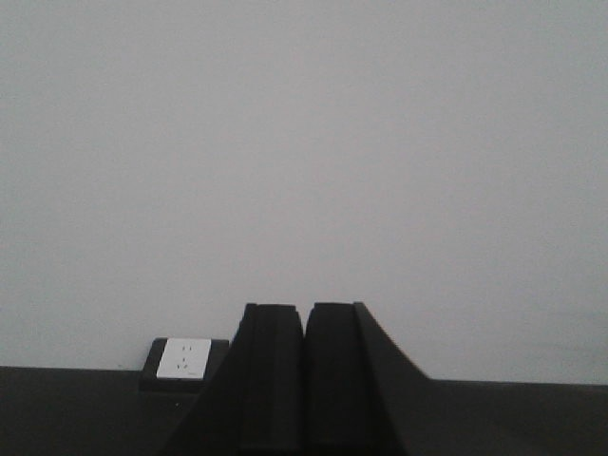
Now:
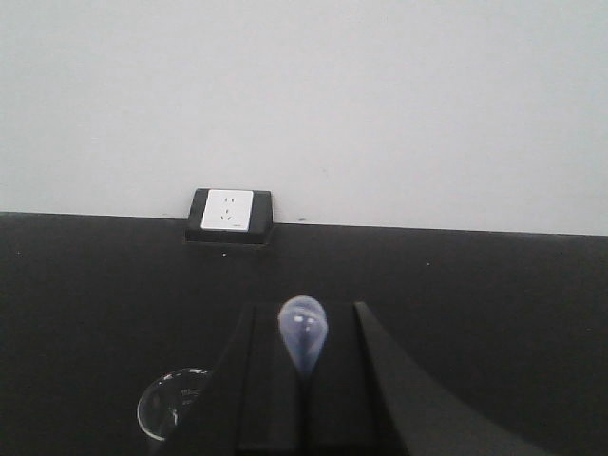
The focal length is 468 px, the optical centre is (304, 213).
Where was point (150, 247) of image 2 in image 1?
[102, 398]
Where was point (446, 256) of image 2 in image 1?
hidden
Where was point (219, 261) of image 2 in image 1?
[172, 410]
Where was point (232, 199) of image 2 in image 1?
[190, 348]
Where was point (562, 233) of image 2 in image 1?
[501, 379]
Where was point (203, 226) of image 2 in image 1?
[158, 375]
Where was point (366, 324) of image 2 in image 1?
on the gripper
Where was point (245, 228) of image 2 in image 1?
[200, 376]
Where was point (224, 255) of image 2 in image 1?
[177, 405]
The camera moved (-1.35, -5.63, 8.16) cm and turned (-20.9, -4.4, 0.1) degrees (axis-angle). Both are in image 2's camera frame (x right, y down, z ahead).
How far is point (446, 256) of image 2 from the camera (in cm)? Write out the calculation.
Same point in image 1: hidden, so can't triangulate
Estimated depth ~ 78.6 cm
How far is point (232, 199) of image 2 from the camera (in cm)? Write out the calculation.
Same point in image 1: (190, 348)
Lens distortion: small
With the camera's turn undone = (190, 348) rotated by (20.9, 4.4, -0.1) degrees = (231, 173)
Parallax in y = 173 - 199 = -26 px
Pixels from centre = 173 - 213 = -40 px
Depth = (focal length * move down - pixels from centre * move ahead) / parallax = (468 * (-5.63) - (-40) * 8.16) / (-26) = (-2634.84 - (-326.4)) / (-26) = -2308.44 / (-26) = 88.8 cm
